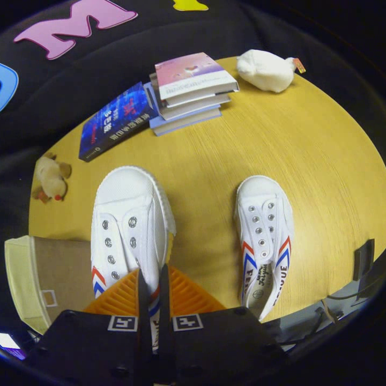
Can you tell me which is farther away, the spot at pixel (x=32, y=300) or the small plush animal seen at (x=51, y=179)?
small plush animal seen at (x=51, y=179)
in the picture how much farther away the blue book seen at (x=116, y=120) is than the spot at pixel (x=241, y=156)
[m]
0.056
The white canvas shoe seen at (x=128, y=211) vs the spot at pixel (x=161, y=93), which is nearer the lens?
white canvas shoe seen at (x=128, y=211)
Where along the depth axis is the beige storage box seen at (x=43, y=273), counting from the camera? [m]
0.185
